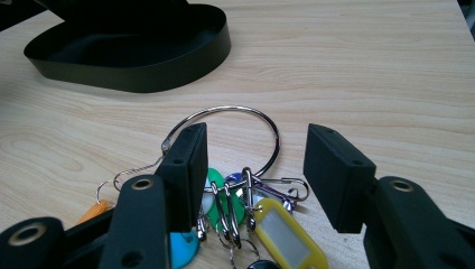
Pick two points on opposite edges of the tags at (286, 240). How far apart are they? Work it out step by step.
Real size ≈ 2.0 cm
Edge pixels: (271, 254), (302, 227)
Size in pixels = √((302 − 271)² + (254 − 227)²) = 41 px
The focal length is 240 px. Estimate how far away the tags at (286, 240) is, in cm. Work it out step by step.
Distance from the camera = focal length × real size / size in pixels = 240 × 2.0 / 41 = 11.7 cm
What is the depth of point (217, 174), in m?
0.157
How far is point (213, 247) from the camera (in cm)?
13.0
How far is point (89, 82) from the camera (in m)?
0.275
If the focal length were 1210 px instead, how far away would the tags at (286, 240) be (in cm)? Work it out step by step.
Distance from the camera = focal length × real size / size in pixels = 1210 × 2.0 / 41 = 59.0 cm
